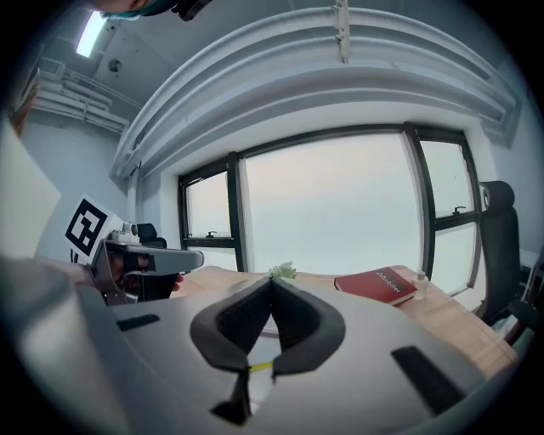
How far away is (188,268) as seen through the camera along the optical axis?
0.147m

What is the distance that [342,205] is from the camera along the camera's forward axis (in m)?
0.918

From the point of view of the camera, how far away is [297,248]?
1041 mm

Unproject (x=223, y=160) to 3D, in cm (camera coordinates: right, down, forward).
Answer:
(-50.5, -57.4, 120.0)

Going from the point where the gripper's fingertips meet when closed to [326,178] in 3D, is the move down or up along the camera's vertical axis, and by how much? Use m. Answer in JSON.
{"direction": "up", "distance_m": 0.351}

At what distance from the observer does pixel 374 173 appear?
2.714ft

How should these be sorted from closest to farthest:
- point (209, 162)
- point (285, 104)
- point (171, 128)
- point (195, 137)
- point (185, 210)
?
point (285, 104) < point (171, 128) < point (195, 137) < point (209, 162) < point (185, 210)

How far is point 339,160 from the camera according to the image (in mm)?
915

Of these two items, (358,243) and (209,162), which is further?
(209,162)

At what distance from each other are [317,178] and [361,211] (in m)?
0.430

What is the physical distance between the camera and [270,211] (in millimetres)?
1112

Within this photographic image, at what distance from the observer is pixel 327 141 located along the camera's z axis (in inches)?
36.94

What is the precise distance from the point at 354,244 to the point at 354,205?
0.305m

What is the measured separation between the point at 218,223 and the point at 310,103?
4.416 ft

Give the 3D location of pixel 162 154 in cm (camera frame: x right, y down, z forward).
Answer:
(-136.3, -76.6, 119.5)

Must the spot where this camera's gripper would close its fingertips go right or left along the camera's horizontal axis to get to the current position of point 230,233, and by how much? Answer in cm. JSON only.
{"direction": "left", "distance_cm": 38.6}

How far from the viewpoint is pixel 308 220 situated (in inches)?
39.68

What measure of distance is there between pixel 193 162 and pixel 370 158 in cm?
168.1

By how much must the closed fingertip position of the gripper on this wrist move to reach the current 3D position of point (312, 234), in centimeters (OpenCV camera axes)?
(32.1, 9.8, 89.2)

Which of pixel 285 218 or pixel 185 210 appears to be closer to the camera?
pixel 285 218

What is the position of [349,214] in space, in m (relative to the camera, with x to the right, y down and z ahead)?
(0.588, -0.013, 0.901)

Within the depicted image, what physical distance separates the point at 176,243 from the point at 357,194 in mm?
1966

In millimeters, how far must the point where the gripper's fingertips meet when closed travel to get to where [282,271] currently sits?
563

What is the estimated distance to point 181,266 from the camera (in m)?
0.141

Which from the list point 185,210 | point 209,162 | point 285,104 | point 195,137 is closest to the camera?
point 285,104

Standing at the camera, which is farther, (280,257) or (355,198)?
(280,257)

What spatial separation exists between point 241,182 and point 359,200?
3.392ft
